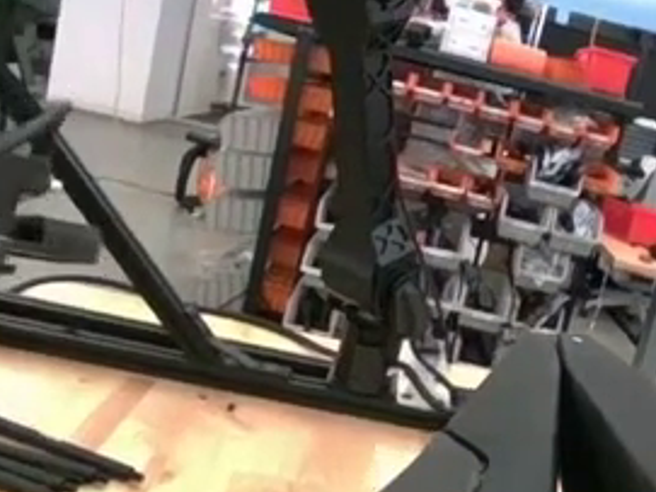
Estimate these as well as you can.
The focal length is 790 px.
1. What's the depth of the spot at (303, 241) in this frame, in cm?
It's about 269.7 centimetres away.
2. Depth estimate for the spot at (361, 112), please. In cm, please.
The depth is 61.7 centimetres.
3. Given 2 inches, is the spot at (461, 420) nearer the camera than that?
nope
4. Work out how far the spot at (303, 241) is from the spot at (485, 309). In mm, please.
The distance is about 678 millimetres.
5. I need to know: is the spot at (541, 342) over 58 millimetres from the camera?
yep
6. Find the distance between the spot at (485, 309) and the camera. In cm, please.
It's roughly 237.3 centimetres from the lens.
